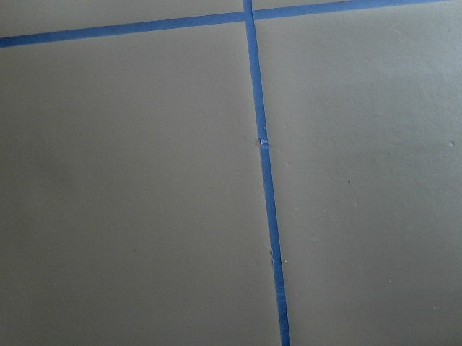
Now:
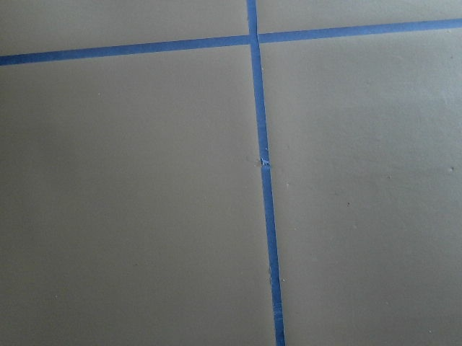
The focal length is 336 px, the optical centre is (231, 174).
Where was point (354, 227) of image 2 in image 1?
[356, 205]
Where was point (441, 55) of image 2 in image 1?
[439, 28]
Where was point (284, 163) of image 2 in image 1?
[283, 143]
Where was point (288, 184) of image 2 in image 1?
[287, 163]
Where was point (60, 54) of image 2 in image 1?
[50, 36]
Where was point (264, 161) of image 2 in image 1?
[263, 141]
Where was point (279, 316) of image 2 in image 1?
[282, 297]
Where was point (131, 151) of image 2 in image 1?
[127, 134]
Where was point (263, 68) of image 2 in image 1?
[259, 46]
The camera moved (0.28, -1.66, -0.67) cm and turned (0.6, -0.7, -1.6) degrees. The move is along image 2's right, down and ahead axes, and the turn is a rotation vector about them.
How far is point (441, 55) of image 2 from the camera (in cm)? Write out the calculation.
Match in image 1: (439, 28)
Lens distortion: small
With the camera's turn undone = (439, 28) rotated by (-0.6, 0.7, 1.6) degrees = (448, 37)
Shift in y = 37 - 55 = -18 px
Pixels from centre = 37 - 174 = -137 px
Depth = (focal length * move down - pixels from centre * move ahead) / shift = (336 * (-1.66) - (-137) * (-0.67)) / (-18) = (-557.76 - 91.79) / (-18) = -649.55 / (-18) = 36.1 cm
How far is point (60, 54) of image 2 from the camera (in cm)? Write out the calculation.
Match in image 1: (50, 36)
Lens distortion: small
With the camera's turn undone = (50, 36) rotated by (-0.6, 0.7, 1.6) degrees = (60, 36)
Shift in y = 36 - 54 = -18 px
Pixels from centre = 36 - 174 = -138 px
Depth = (focal length * move down - pixels from centre * move ahead) / shift = (336 * (-1.66) - (-138) * (-0.67)) / (-18) = (-557.76 - 92.46) / (-18) = -650.22 / (-18) = 36.1 cm
